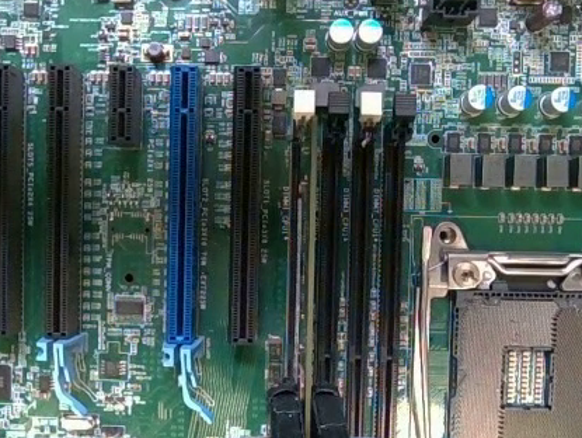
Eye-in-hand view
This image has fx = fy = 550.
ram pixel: (298, 259)
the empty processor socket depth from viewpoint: 19 cm
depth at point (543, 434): 19 cm
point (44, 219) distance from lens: 19 cm
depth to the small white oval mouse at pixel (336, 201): Can't see any small white oval mouse
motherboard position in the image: (135, 259)
